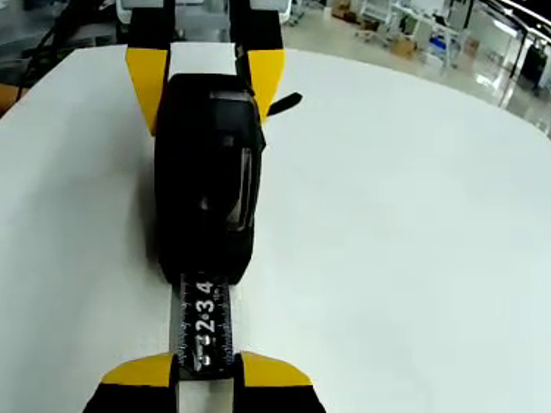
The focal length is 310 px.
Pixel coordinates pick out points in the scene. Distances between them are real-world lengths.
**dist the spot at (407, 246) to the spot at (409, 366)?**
8.5 cm

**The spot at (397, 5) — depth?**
367.3 cm

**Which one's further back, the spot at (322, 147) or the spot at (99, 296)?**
The spot at (322, 147)

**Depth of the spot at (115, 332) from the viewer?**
12.2 cm

